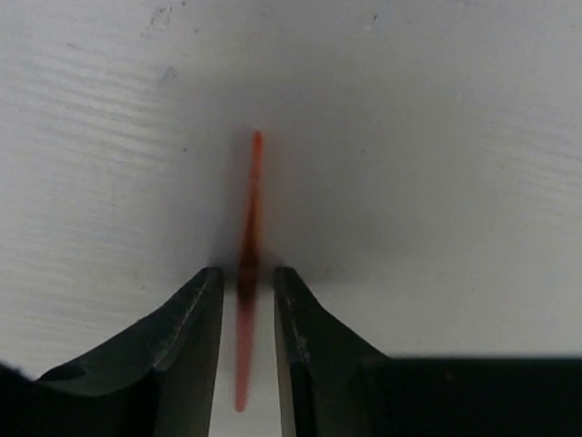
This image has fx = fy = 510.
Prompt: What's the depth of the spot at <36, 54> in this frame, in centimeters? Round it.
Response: 12 centimeters.

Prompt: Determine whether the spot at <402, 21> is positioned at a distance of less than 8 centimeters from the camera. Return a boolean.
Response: False

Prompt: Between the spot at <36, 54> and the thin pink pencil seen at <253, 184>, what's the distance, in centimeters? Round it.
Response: 6 centimeters.

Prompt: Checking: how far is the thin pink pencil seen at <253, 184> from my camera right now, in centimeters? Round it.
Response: 14 centimeters.

